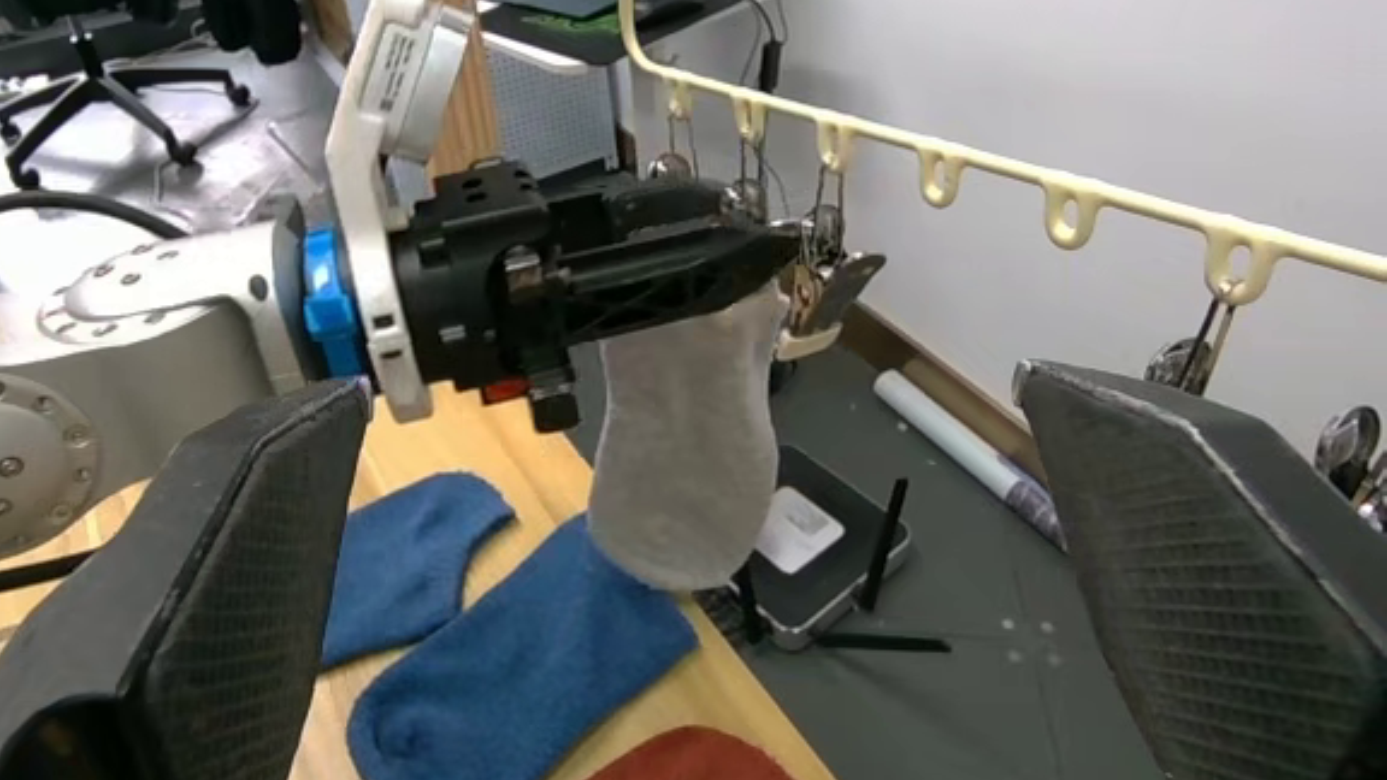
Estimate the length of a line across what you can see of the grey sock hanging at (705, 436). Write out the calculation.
Real size ≈ 7.1 cm
Endpoints: (600, 430), (775, 440)
Size in pixels = √((775 - 600)² + (440 - 430)²) = 175 px
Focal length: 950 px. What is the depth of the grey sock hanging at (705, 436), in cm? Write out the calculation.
Distance from the camera = focal length · real size / size in pixels = 950 · 7.1 / 175 = 38.5 cm
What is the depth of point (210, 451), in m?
0.078
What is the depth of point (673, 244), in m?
0.258
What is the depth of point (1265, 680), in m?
0.066
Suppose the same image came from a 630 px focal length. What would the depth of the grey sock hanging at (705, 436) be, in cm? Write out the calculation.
Distance from the camera = focal length · real size / size in pixels = 630 · 7.1 / 175 = 25.6 cm
